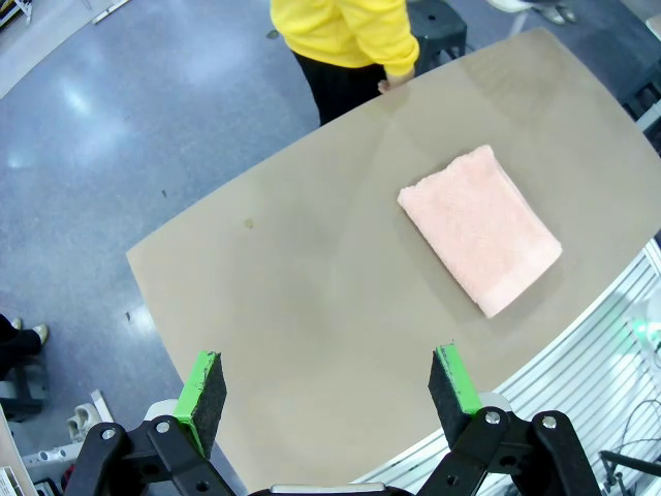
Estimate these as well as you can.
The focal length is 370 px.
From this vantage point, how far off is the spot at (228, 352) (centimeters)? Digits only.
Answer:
63.8
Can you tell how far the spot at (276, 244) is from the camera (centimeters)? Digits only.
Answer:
68.2
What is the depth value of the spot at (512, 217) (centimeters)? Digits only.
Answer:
59.8
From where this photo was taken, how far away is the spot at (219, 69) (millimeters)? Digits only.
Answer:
1893
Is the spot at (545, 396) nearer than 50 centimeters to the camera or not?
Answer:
nope
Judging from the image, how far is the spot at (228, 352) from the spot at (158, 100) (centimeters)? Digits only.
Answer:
181.7
